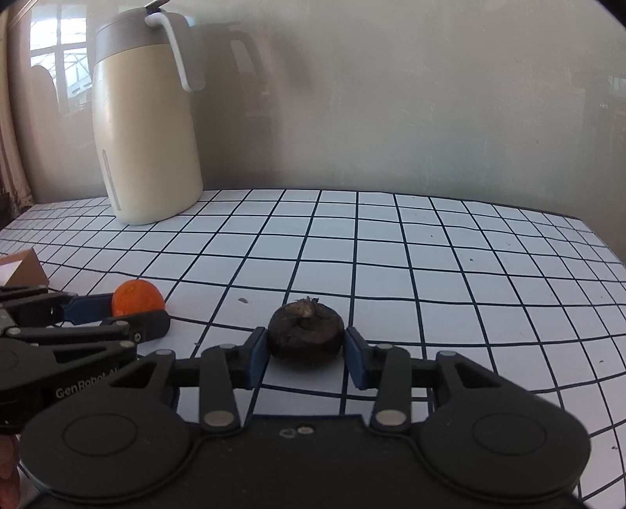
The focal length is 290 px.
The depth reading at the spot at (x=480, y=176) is 35 centimeters.
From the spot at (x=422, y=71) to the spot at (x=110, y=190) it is 43 centimeters.
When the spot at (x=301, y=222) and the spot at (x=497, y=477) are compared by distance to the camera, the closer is the spot at (x=497, y=477).
